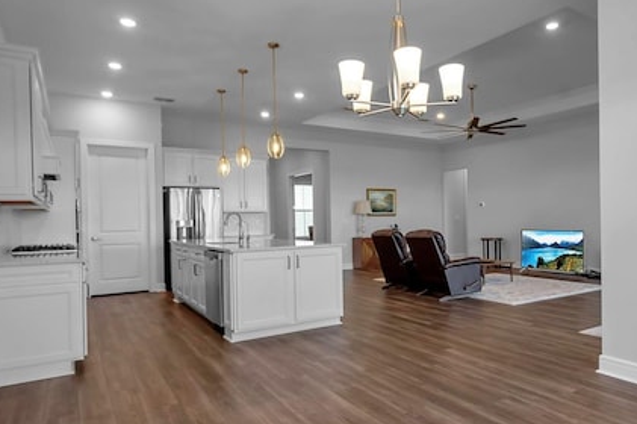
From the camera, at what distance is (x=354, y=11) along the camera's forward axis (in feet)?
14.3

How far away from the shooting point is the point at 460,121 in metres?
9.87

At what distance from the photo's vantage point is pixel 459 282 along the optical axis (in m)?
6.10

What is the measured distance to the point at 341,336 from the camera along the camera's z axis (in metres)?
4.36

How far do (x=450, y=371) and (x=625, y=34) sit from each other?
8.66 ft

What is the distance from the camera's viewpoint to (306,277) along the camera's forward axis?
15.4 feet

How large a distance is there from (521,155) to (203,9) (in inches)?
293

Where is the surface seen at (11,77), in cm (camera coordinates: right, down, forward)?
(-218, -96, 365)

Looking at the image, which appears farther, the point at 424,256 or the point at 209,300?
the point at 424,256

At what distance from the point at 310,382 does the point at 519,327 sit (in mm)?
2389

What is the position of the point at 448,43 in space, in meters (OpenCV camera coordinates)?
(1.46, -1.87, 4.97)

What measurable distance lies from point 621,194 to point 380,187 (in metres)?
7.96

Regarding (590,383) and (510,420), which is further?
(590,383)

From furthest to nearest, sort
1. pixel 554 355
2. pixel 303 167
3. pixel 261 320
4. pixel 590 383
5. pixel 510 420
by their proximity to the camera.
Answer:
1. pixel 303 167
2. pixel 261 320
3. pixel 554 355
4. pixel 590 383
5. pixel 510 420

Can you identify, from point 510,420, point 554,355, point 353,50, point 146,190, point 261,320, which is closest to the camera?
point 510,420

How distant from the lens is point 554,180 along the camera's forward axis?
8718 millimetres

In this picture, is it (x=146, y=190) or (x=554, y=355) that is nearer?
(x=554, y=355)

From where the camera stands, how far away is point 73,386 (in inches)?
134

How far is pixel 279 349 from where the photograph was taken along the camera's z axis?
4063 millimetres

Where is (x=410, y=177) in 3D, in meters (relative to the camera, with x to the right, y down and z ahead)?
(2.36, -0.85, 11.32)

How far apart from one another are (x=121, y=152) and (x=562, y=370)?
275 inches

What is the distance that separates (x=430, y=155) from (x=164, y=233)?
6875 millimetres

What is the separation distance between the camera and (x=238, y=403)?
113 inches
